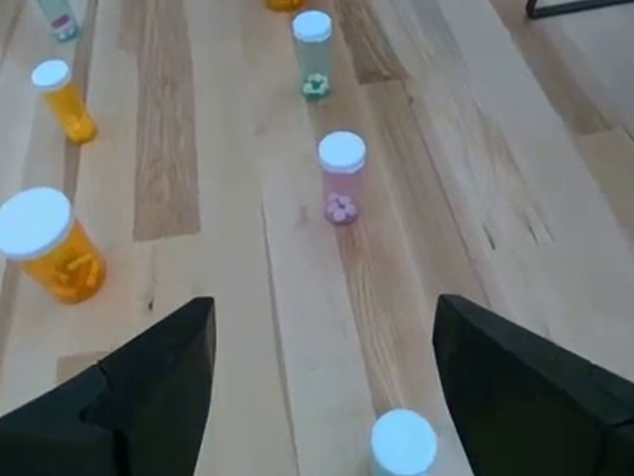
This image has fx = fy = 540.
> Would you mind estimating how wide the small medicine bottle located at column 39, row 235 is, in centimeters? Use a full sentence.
For the small medicine bottle located at column 39, row 235, the width is 4.2 cm.
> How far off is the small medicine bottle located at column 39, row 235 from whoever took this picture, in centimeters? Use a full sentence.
The small medicine bottle located at column 39, row 235 sits 29.1 cm from the camera.
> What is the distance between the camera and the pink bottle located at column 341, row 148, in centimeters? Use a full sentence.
Relative to the camera, the pink bottle located at column 341, row 148 sits at a depth of 30.9 cm.
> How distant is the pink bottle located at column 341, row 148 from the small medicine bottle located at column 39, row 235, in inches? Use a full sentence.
The direct distance between the small medicine bottle located at column 39, row 235 and the pink bottle located at column 341, row 148 works out to 6.8 in.
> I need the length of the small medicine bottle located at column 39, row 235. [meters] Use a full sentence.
The longest visible dimension of the small medicine bottle located at column 39, row 235 is 0.075 m.
